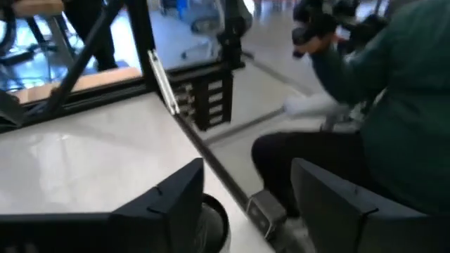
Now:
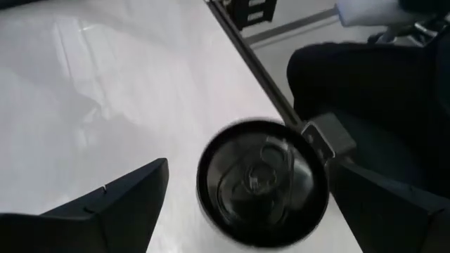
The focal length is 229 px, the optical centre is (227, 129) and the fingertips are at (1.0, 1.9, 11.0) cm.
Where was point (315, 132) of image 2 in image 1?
[255, 205]
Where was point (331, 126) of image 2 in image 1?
[266, 199]
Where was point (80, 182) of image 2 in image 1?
out of view
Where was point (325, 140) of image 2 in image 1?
[262, 211]
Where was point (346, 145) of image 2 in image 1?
[278, 212]
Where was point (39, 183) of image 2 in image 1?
out of view
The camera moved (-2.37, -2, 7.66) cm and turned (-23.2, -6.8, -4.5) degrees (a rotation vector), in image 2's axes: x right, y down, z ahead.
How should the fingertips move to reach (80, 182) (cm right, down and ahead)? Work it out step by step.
Match in image 1: out of view, so can't triangulate
Depth by eye: about 23.8 cm
Right of the camera: about -15.5 cm
Down from the camera: about 5.6 cm
From the fingertips = (right, down, depth) - fingertips = (-15.5, 5.6, 23.8) - (1.0, 1.9, 11.0) = (-16.5, 3.7, 12.8) cm
Would closing now pinch that exact spot? no
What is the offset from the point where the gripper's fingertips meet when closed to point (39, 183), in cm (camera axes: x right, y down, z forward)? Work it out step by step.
Match in image 1: out of view, so can't triangulate
Depth by eye: about 23.7 cm
Right of the camera: about -19.7 cm
Down from the camera: about 5.7 cm
From the fingertips = (right, down, depth) - fingertips = (-19.7, 5.7, 23.7) - (1.0, 1.9, 11.0) = (-20.7, 3.8, 12.7) cm
Would closing now pinch that exact spot? no
